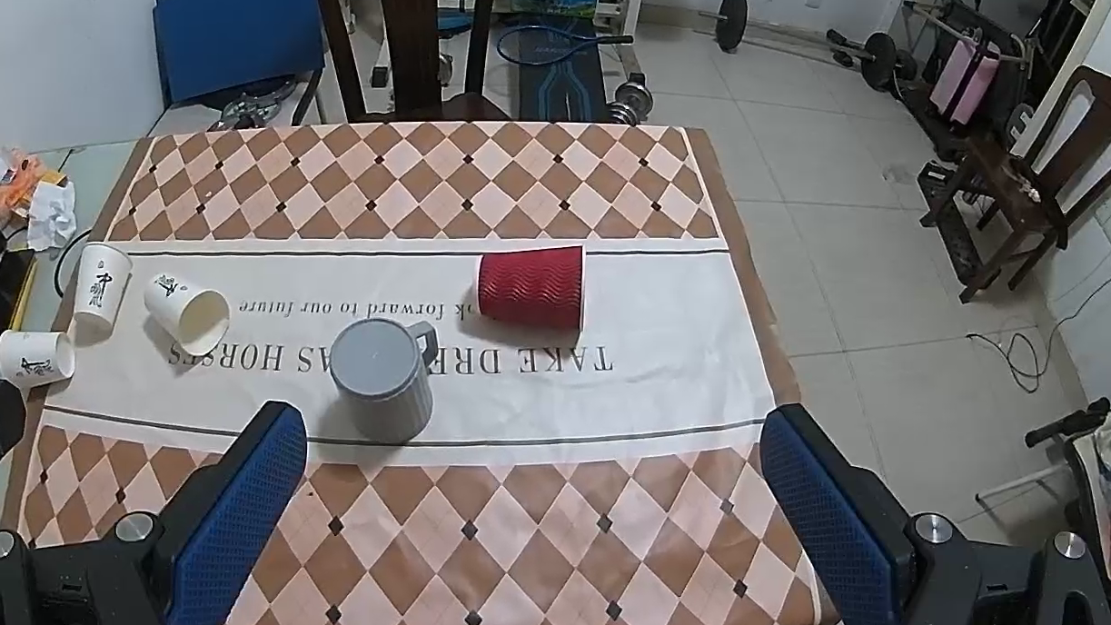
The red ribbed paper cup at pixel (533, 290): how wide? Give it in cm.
10.6 cm
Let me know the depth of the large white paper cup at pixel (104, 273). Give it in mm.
534 mm
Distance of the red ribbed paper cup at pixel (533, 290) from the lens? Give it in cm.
55.9 cm
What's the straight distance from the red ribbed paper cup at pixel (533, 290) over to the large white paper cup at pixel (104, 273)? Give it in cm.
52.0 cm
